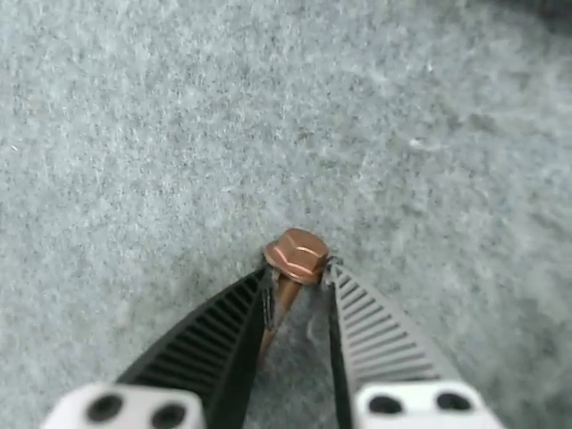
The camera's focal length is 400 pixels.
> How far does the camera sit from the copper bolt at pixel [294, 254]?
Approximately 11.7 cm.
> In the actual world, the surface at [553, 117] is how far from the surface at [229, 317]?
Approximately 9.6 cm.
> What's the camera depth reading for the surface at [229, 317]?
Approximately 10.6 cm.
> depth check: the surface at [200, 17] beyond the surface at [553, 117]? Return a boolean.
True
